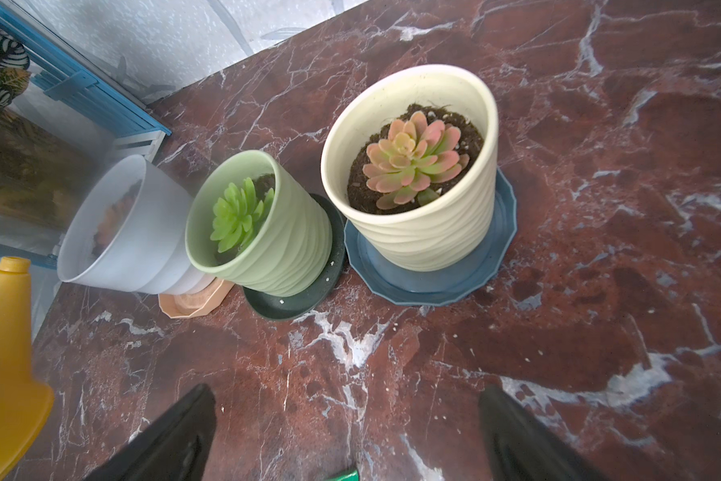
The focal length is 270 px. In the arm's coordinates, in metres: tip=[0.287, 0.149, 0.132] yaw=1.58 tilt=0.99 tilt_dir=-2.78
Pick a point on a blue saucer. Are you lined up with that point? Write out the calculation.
Blue saucer: at (407, 287)
Going straight down, the gripper lands at: (426, 387)
Gap right in the image ≈ -0.007 m
Gap up in the image ≈ 0.068 m
Image right, in the arm's axes = (cos(yaw), sin(yaw)) = (cos(1.58), sin(1.58)) = (-0.009, 1.000)
Image up, in the arm's axes = (-sin(yaw), cos(yaw)) = (-1.000, -0.009)
Move = gap right * image right + gap up * image up = -0.007 * (-0.009, 1.000) + 0.068 * (-1.000, -0.009) = (-0.068, -0.008) m
Target = tip + move = (0.287, 0.149) + (-0.068, -0.008) = (0.219, 0.141) m
Length of the move = sqrt((-0.068)^2 + (-0.008)^2) = 0.068 m
Lined up (within 0.02 m)? 0.068 >= 0.02, so no
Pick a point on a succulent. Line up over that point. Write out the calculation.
Succulent: at (415, 159)
Going straight down, the gripper lands at: (426, 387)
Gap right in the image ≈ 0.025 m (measured in the arm's xy plane; from this camera angle, the point appears left of the landing spot)
Gap up in the image ≈ 0.117 m
Image right, in the arm's axes = (cos(yaw), sin(yaw)) = (cos(1.58), sin(1.58)) = (-0.009, 1.000)
Image up, in the arm's axes = (-sin(yaw), cos(yaw)) = (-1.000, -0.009)
Move = gap right * image right + gap up * image up = 0.025 * (-0.009, 1.000) + 0.117 * (-1.000, -0.009) = (-0.117, 0.024) m
Target = tip + move = (0.287, 0.149) + (-0.117, 0.024) = (0.170, 0.173) m
Length of the move = sqrt((-0.117)^2 + 0.024^2) = 0.119 m
Lined up before moving (within 0.02 m)? 0.119 >= 0.02, so no
